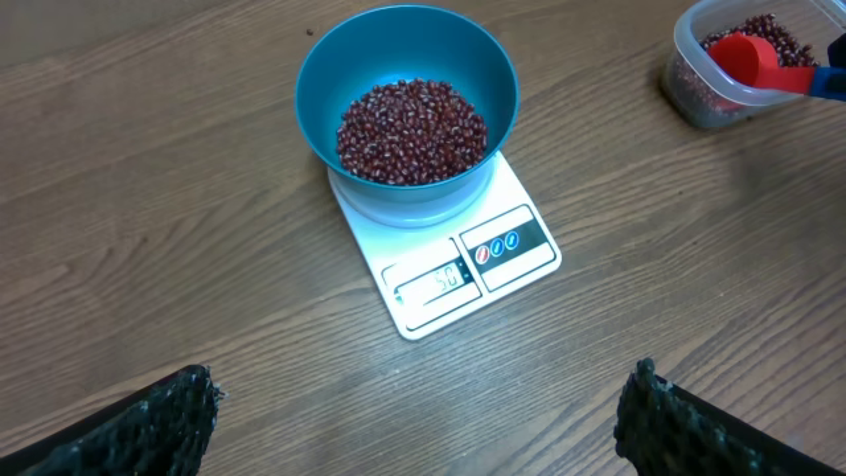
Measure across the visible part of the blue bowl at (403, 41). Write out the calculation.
True size ≈ 16.6 cm
Edge pixels: (330, 167), (485, 30)
Size in pixels = √((485 − 330)² + (167 − 30)²) = 207 px
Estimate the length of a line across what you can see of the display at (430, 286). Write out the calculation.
True size ≈ 5.3 cm
Edge pixels: (402, 300), (460, 272)
Size in pixels = √((460 − 402)² + (300 − 272)²) = 64 px
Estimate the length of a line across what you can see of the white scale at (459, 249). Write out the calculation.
True size ≈ 15.1 cm
Edge pixels: (365, 258), (521, 185)
Size in pixels = √((521 − 365)² + (258 − 185)²) = 172 px
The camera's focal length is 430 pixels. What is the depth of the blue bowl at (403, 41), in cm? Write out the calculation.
Depth = focal length × true size / size in pixels = 430 × 16.6 / 207 = 34.5 cm
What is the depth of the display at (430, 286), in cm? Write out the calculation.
Depth = focal length × true size / size in pixels = 430 × 5.3 / 64 = 35.6 cm
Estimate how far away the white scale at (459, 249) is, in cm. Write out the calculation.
Depth = focal length × true size / size in pixels = 430 × 15.1 / 172 = 37.8 cm
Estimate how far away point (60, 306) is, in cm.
36.6
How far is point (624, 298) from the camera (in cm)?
36.9
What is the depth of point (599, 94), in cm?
44.7
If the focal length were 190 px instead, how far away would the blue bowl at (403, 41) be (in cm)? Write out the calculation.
Depth = focal length × true size / size in pixels = 190 × 16.6 / 207 = 15.2 cm
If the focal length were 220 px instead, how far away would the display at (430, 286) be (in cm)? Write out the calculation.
Depth = focal length × true size / size in pixels = 220 × 5.3 / 64 = 18.2 cm
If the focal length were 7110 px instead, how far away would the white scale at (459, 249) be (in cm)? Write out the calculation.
Depth = focal length × true size / size in pixels = 7110 × 15.1 / 172 = 624.2 cm
